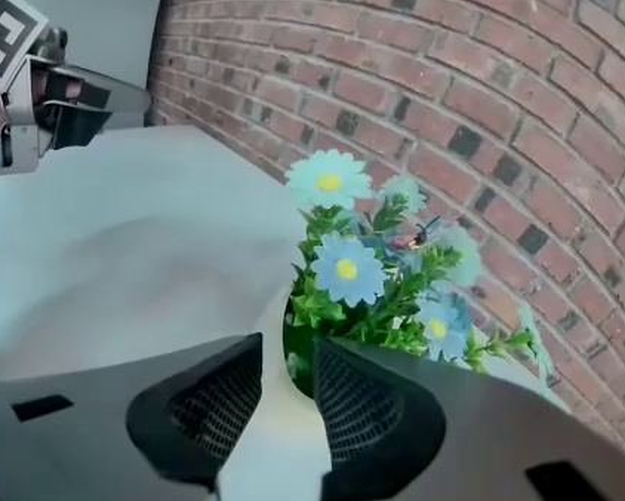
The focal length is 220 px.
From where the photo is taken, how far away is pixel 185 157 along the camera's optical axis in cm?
40.7

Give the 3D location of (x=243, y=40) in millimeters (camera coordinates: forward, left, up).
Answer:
(386, 153, 497)

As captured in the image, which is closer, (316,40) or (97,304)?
(97,304)

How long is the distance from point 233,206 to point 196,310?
0.20 meters

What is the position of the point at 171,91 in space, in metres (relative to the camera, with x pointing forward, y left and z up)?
(0.588, 0.496, 0.565)

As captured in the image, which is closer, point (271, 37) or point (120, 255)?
point (120, 255)

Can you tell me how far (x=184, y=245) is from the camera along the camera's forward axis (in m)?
0.26

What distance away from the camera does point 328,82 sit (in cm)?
34.9

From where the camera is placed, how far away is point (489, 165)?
0.28 metres

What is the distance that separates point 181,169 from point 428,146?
444mm

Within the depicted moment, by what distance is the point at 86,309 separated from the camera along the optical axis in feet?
0.50

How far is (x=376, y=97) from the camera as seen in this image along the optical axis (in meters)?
0.32

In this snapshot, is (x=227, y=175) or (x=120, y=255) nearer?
(x=120, y=255)

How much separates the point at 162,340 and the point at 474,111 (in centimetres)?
48.0

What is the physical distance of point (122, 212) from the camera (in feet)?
0.81

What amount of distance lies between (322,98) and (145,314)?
43.8 cm

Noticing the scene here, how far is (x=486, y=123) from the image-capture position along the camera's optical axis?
25.6 centimetres
